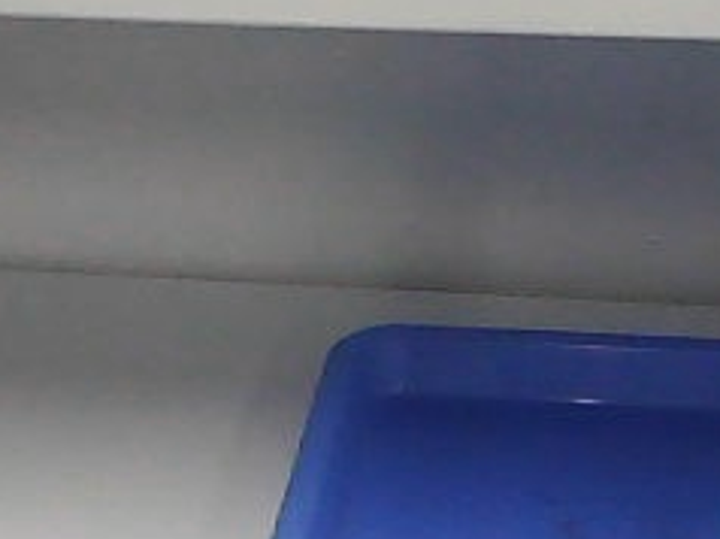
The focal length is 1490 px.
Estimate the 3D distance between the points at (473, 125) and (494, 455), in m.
0.242
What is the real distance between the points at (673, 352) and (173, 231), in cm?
33.3
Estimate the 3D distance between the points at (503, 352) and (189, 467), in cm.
17.7
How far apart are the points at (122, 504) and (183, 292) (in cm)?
22.1
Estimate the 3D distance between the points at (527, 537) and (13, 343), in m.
0.330
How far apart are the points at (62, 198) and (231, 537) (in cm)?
33.8
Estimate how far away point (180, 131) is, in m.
0.895
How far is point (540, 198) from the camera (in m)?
0.892
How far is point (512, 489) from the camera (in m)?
0.694
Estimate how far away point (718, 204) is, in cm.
87.4
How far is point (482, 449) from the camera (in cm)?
72.2
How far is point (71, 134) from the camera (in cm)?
89.9
